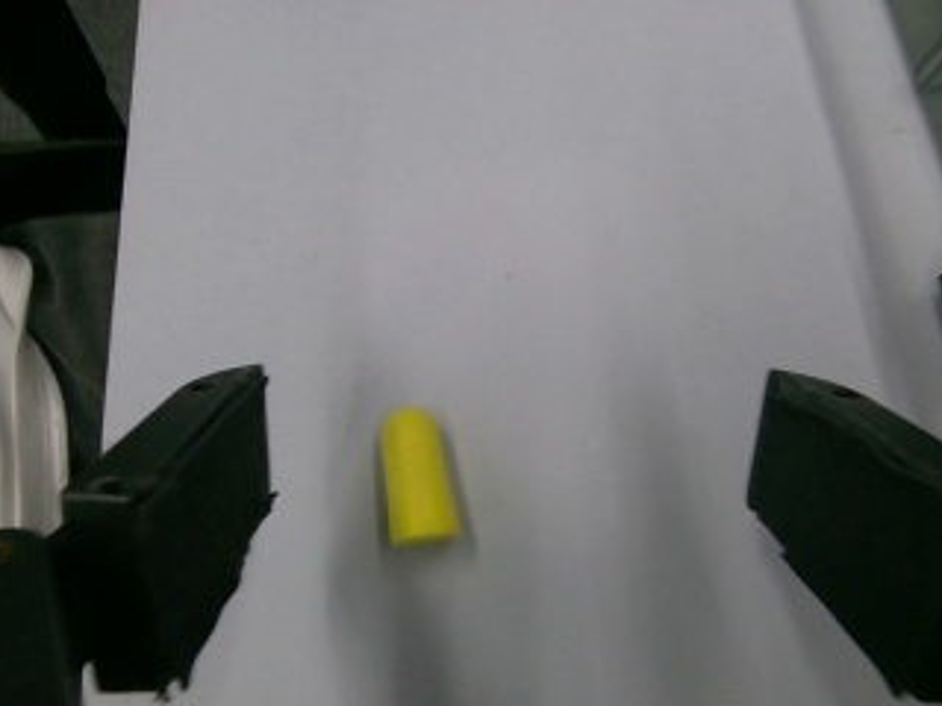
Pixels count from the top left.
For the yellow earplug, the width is 1.2 cm.
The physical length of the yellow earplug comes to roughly 2.4 cm.
